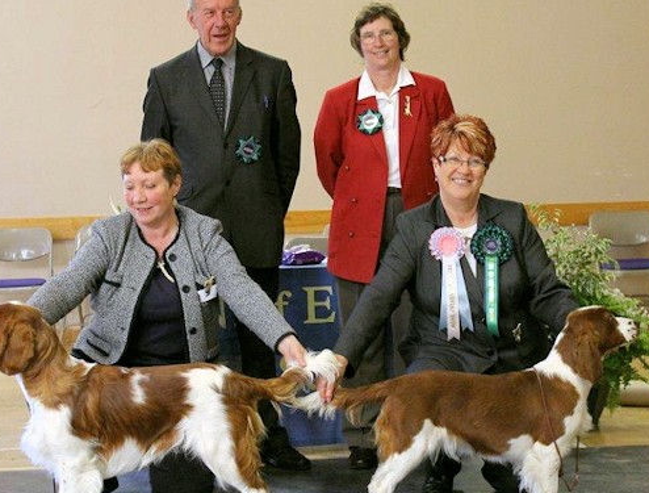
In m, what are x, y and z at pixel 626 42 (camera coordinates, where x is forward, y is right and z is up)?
(8.70, 2.30, 1.55)

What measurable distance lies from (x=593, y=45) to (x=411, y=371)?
5483mm

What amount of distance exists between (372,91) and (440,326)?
111 centimetres

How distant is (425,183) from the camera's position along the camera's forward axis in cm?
452

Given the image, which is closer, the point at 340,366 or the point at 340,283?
the point at 340,366

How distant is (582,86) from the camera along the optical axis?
28.4ft

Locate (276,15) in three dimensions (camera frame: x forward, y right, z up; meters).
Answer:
(8.36, -0.35, 1.69)

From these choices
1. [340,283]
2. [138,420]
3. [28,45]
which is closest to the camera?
[138,420]

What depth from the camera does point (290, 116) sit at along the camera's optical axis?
4606 millimetres

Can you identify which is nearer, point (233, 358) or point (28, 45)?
point (233, 358)

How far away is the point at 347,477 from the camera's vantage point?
4.29 m

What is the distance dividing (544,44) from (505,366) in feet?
17.1

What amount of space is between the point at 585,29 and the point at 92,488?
6421 mm

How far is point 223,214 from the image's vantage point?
14.5 ft

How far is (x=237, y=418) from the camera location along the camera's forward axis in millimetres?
3308

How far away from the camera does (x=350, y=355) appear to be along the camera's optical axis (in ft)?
12.0

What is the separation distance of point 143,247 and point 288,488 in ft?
3.47

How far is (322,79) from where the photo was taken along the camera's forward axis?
841 cm

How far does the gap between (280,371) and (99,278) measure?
1.22 m

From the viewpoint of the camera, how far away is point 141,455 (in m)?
3.34

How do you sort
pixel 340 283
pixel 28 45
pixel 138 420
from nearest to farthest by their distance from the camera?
pixel 138 420 → pixel 340 283 → pixel 28 45

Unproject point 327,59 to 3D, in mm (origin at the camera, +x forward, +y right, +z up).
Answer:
(8418, 24, 1375)

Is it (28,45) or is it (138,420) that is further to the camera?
(28,45)
